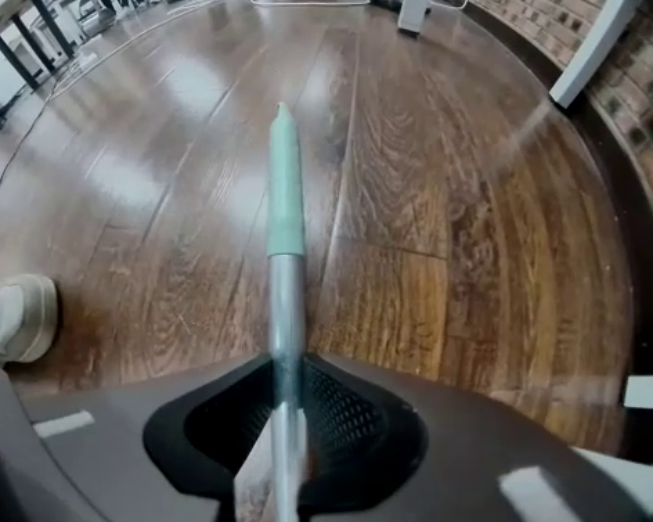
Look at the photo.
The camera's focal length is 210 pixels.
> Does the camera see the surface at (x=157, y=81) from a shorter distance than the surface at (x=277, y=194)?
no
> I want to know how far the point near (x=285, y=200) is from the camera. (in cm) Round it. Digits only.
12
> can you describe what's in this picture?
a wide-angle view looks down at a shiny brown wood floor, with a silver rod that has a pale green tip sticking out from a dark gripper-like base. a light-colored shoe is at the left edge, and there's a brick-patterned wall at the upper right. some cables and furniture legs show near the top.
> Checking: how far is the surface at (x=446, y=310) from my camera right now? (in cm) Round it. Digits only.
16
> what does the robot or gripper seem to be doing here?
it seems to be holding or pointing a green-tipped rod out over the floor, though the exact task isn't clear.
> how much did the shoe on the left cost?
can't tell from the photo
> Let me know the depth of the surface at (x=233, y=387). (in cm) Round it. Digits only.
7
